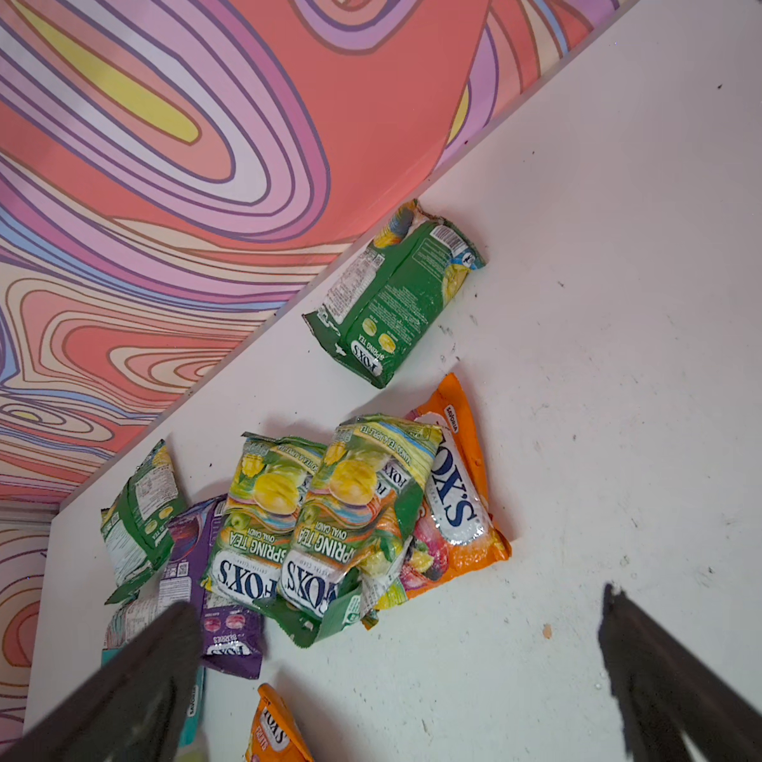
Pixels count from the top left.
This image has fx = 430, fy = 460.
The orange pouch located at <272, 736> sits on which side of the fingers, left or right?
I'm going with left.

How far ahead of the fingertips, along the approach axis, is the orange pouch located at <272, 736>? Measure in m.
Roughly 0.117 metres.

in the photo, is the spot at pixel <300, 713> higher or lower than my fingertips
The spot at pixel <300, 713> is lower in the photo.

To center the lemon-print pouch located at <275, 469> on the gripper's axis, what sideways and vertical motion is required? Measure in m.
It's 0.121 metres to the left and 0.170 metres down in the gripper's frame.

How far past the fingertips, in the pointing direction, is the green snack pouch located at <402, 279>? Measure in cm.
Looks like 32.4 centimetres.

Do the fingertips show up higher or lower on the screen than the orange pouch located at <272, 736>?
The fingertips are higher in the photo.

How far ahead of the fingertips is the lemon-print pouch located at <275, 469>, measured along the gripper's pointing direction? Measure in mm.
273 millimetres ahead.

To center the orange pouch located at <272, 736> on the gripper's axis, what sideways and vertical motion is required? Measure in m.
Aligning the claw with the orange pouch located at <272, 736> in the gripper's own frame takes 0.098 metres to the left and 0.289 metres down.

